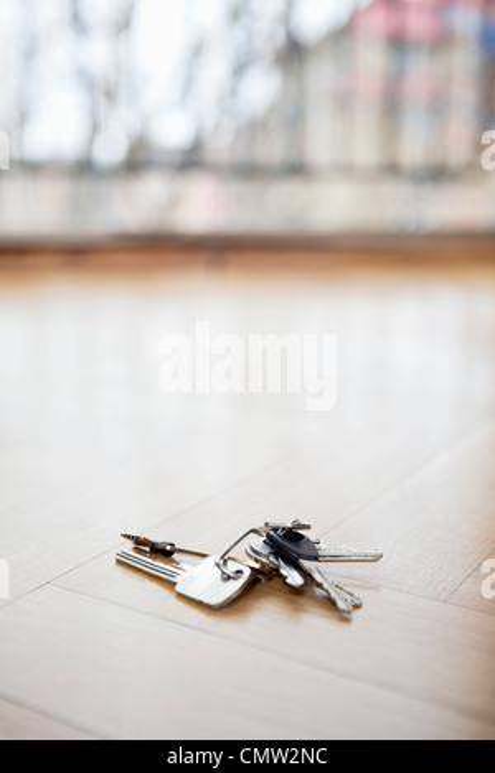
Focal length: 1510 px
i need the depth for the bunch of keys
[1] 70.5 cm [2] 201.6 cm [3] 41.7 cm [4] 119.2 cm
1
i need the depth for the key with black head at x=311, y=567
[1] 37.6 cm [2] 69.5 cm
2
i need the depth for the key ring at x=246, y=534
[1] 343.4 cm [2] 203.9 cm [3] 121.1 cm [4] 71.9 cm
4
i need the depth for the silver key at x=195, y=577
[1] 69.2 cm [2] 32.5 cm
1
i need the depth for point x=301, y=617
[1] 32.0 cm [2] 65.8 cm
2
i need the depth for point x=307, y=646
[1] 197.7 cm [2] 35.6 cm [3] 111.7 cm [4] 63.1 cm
4
